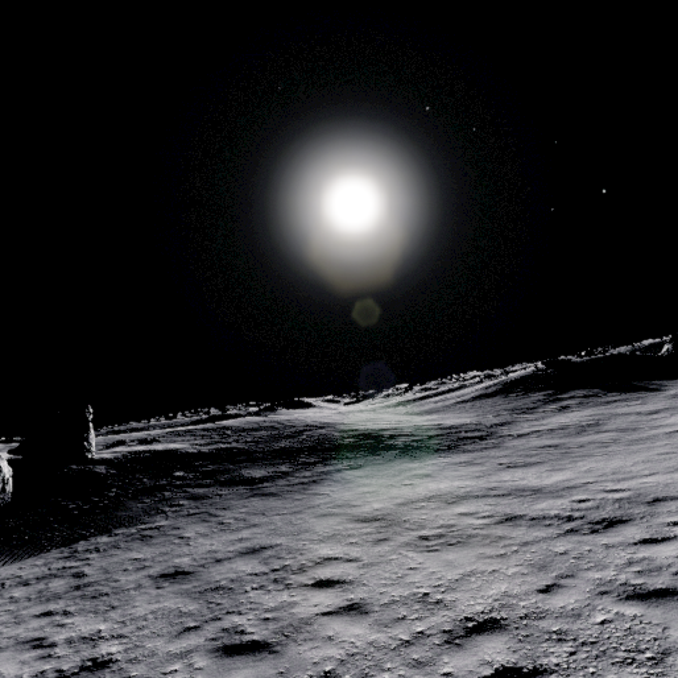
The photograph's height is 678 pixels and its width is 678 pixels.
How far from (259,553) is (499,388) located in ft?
99.8

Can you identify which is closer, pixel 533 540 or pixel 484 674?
pixel 484 674

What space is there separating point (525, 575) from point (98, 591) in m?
8.98

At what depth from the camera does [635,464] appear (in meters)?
11.1

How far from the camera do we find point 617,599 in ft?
17.5

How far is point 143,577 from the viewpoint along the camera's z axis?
9.95 m

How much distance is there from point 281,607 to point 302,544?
2.85 meters

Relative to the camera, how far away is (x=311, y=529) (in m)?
11.0

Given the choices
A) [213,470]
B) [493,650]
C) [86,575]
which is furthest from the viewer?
[213,470]

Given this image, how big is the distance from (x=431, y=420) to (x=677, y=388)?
14.6 meters

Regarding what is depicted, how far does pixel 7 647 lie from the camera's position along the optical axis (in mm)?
7850

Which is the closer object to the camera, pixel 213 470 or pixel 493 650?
pixel 493 650

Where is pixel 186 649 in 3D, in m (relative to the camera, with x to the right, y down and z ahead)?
(-2.28, 4.75, 6.55)

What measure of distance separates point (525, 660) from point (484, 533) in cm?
413

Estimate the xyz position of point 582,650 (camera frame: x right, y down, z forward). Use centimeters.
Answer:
(277, 356, 454)

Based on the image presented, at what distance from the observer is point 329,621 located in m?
6.47

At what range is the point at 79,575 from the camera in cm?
1090

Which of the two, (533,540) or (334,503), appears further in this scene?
(334,503)

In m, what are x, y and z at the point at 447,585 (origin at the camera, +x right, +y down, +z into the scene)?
(1.82, 4.10, 6.80)

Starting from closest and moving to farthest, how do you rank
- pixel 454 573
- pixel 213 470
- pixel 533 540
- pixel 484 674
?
pixel 484 674 → pixel 454 573 → pixel 533 540 → pixel 213 470

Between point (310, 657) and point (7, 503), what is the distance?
17.7 meters

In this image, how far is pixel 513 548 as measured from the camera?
7652 millimetres

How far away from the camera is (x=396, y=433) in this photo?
74.6 ft
